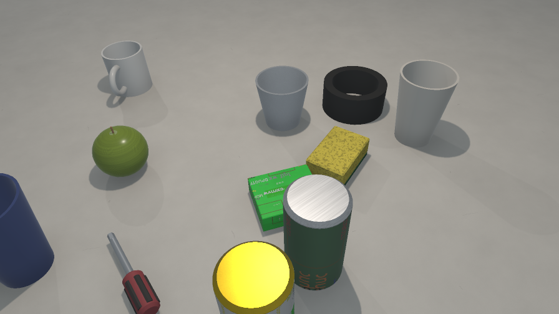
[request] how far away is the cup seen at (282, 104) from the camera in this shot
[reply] about 22.8 inches
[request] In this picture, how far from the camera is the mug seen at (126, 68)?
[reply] about 26.4 inches
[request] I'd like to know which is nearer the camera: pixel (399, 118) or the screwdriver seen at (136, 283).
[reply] the screwdriver seen at (136, 283)
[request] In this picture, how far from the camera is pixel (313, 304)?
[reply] about 16.4 inches
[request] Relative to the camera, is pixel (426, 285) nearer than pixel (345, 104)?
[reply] yes
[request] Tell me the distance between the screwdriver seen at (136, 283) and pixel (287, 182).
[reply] about 8.5 inches
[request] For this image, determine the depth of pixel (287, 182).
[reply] about 20.1 inches
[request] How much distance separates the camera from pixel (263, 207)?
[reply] about 18.9 inches
